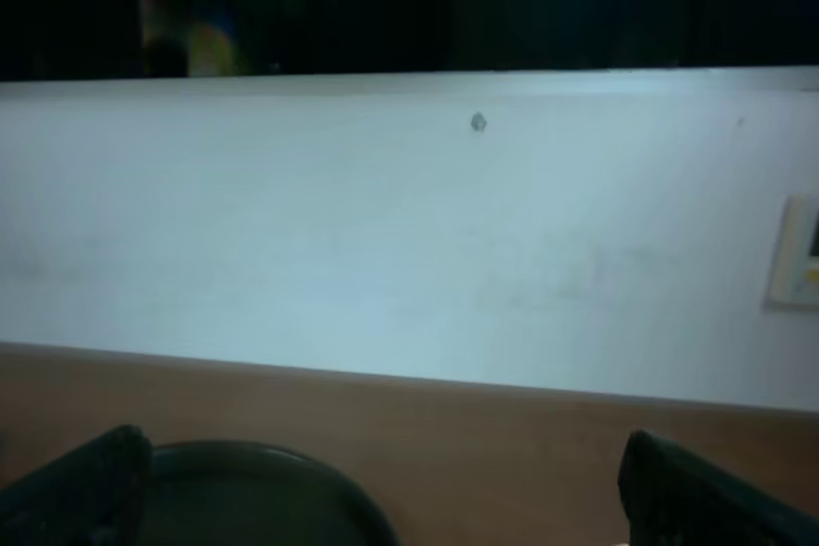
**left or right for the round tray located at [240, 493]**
Left

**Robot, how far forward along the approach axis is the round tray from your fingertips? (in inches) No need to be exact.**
Around 10 inches

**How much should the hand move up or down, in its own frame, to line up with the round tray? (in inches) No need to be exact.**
Down by 12 inches

